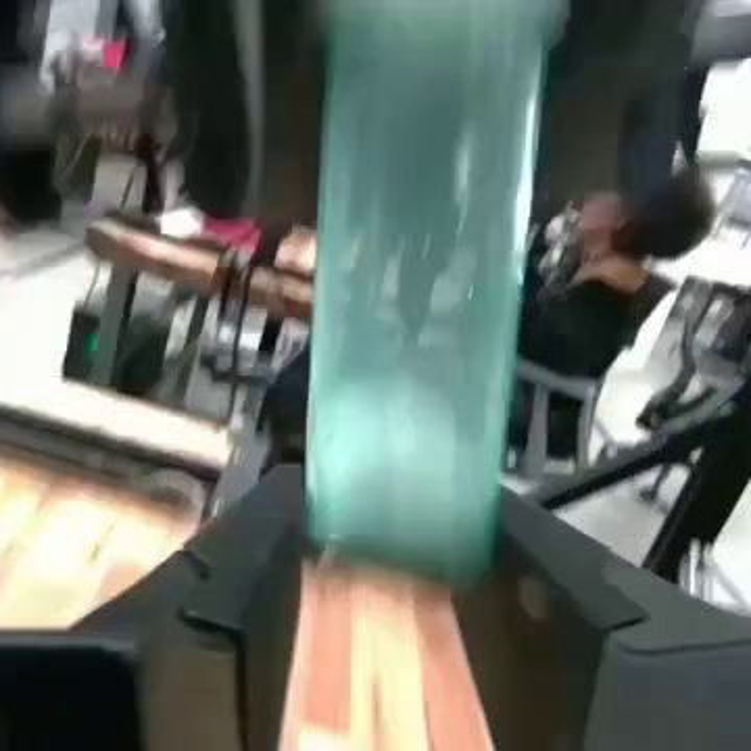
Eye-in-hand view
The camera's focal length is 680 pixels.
in-hand camera vertical offset from the gripper's centerline to the pale teal medicine bottle located at (434,63) - 6.3 cm up
the pale teal medicine bottle located at (434,63) camera depth - 7.7 cm
hand lateral shift for the pale teal medicine bottle located at (434,63) - 0.3 cm to the right
